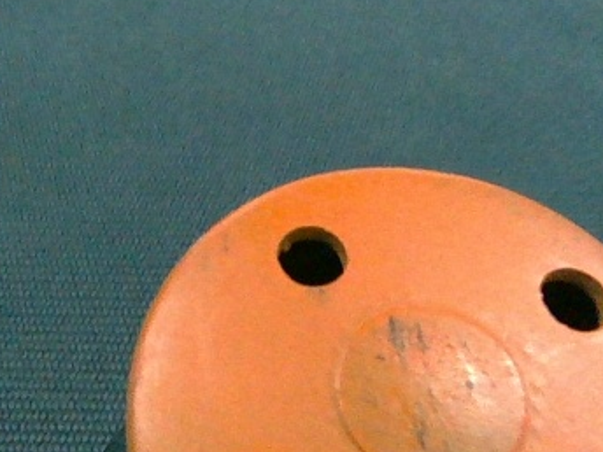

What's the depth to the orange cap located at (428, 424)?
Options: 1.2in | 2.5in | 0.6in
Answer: 2.5in
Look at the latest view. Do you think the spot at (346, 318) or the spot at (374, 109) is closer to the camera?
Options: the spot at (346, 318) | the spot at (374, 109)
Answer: the spot at (346, 318)
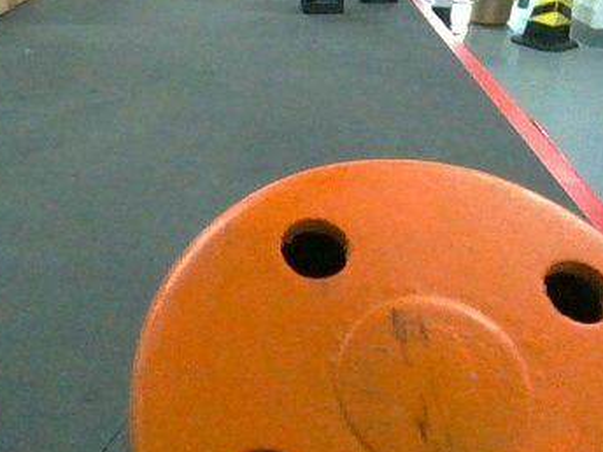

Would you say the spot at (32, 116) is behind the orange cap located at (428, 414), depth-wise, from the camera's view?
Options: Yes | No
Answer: Yes
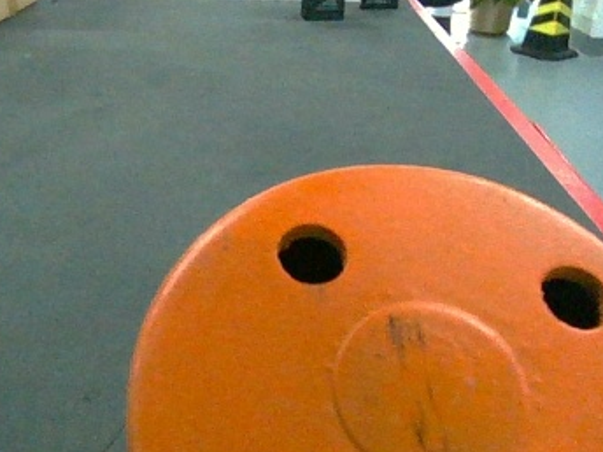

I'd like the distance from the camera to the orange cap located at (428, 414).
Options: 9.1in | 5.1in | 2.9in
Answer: 2.9in
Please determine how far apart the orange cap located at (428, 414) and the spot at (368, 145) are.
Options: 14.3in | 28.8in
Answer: 28.8in
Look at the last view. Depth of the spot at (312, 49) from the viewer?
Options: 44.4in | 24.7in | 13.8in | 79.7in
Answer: 44.4in
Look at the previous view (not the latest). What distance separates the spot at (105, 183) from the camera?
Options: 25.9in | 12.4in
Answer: 25.9in
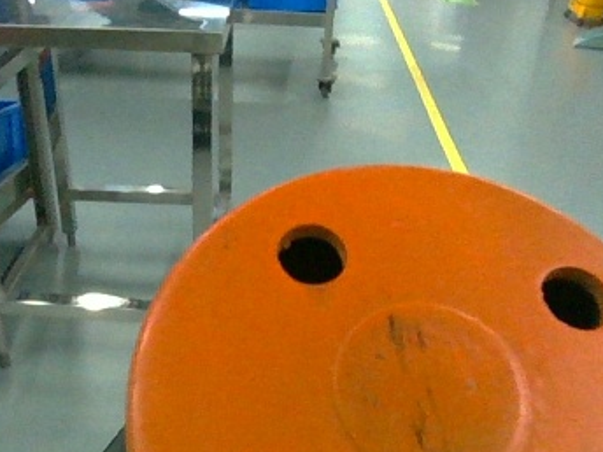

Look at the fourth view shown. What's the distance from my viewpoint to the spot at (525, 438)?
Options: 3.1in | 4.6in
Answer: 3.1in
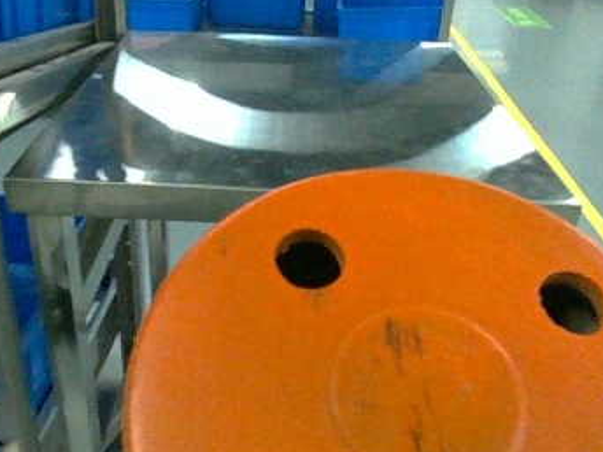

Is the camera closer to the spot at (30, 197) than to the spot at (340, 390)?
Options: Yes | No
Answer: No
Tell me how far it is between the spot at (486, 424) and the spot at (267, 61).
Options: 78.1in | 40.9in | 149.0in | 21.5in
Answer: 40.9in
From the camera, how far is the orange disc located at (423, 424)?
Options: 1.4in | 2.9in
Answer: 2.9in
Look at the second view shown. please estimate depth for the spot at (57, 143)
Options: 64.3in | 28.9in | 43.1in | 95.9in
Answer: 28.9in
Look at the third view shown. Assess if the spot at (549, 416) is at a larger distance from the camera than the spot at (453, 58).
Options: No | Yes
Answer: No
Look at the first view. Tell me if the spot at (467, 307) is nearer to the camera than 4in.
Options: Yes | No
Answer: Yes
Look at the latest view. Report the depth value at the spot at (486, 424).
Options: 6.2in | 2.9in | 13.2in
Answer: 2.9in
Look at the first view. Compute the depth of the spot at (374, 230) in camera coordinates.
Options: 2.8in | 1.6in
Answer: 2.8in
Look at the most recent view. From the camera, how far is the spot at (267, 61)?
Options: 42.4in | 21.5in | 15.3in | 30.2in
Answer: 42.4in
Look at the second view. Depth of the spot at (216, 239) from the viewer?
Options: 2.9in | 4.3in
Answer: 2.9in
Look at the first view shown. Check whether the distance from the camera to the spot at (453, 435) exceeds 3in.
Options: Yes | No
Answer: No
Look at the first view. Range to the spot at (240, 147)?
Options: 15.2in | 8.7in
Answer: 8.7in
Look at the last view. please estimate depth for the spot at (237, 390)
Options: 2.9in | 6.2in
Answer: 2.9in
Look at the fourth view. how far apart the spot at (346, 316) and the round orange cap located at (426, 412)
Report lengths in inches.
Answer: 0.6in
